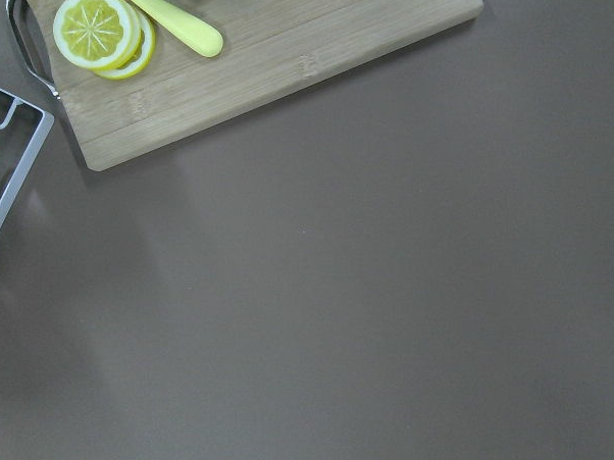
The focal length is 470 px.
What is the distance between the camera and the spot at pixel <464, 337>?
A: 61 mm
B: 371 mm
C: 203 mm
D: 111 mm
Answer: B
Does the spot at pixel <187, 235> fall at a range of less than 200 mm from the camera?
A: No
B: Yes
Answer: A
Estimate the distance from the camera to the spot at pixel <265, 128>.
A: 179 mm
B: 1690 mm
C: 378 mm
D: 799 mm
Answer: C
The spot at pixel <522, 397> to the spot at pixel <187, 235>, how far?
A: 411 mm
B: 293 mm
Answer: B
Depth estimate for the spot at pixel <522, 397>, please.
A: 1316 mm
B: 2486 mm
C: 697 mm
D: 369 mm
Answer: D
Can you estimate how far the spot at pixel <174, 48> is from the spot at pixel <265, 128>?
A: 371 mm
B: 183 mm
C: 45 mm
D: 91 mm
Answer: D
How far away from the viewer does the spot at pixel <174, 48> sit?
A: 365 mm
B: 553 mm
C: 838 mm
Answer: A
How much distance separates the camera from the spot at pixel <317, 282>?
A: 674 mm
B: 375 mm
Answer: B
